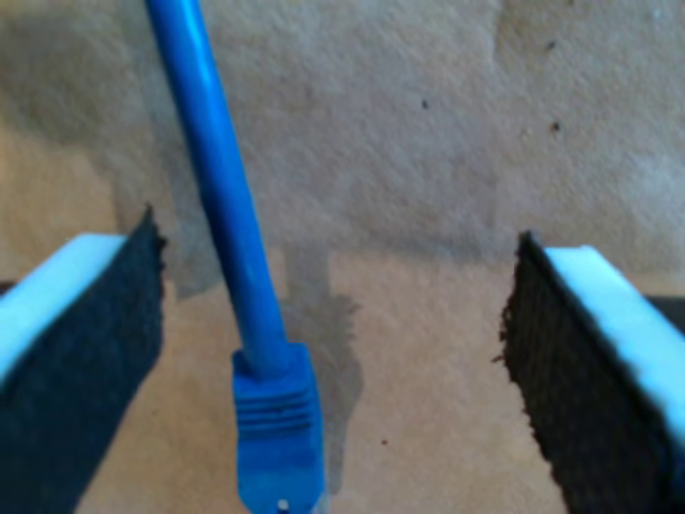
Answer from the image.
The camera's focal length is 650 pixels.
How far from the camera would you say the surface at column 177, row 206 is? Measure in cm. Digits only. 12.4
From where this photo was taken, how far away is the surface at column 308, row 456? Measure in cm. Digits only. 12.1
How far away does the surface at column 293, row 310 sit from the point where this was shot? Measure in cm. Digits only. 13.3
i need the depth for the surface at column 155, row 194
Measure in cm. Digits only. 12.4
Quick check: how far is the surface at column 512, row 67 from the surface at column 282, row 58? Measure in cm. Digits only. 4.0
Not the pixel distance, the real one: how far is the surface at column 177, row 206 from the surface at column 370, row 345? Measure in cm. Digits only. 4.7
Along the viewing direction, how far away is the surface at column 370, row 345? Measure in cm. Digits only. 13.4
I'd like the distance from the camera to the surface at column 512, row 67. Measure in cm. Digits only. 11.2
